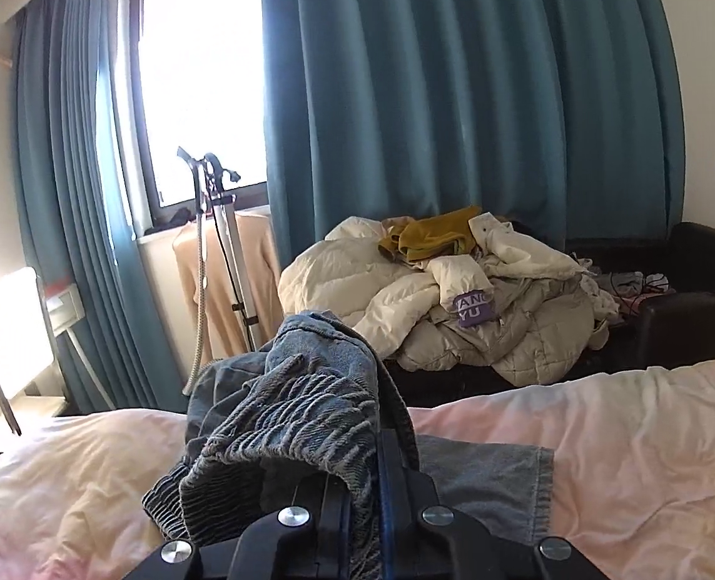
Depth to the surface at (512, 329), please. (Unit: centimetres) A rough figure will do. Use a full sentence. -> The surface at (512, 329) sits 87 centimetres from the camera.
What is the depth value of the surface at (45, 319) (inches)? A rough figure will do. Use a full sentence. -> The surface at (45, 319) sits 39 inches from the camera.
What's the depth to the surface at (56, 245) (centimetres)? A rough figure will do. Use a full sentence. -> Measured from the camera, the surface at (56, 245) is 138 centimetres away.
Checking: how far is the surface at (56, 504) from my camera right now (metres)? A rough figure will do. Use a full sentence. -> The camera sees the surface at (56, 504) at a depth of 0.33 metres.
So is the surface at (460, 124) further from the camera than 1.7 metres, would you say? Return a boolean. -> False
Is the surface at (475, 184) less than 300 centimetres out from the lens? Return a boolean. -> True
